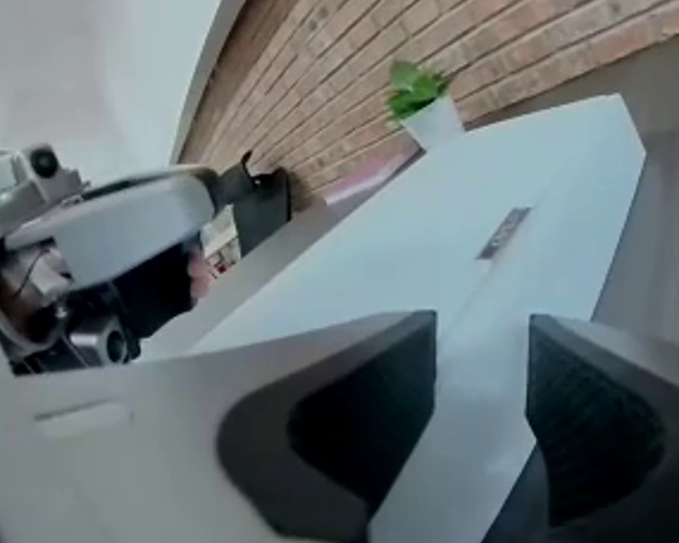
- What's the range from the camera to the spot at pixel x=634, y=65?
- 12.6 in
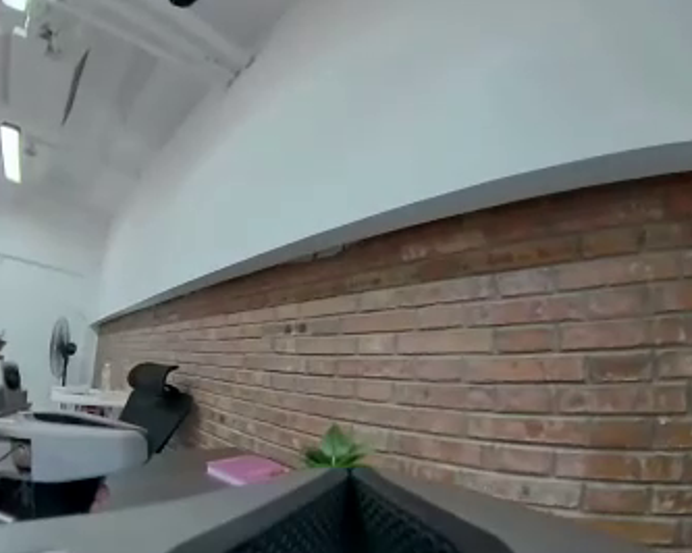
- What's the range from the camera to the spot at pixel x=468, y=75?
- 25.2 in
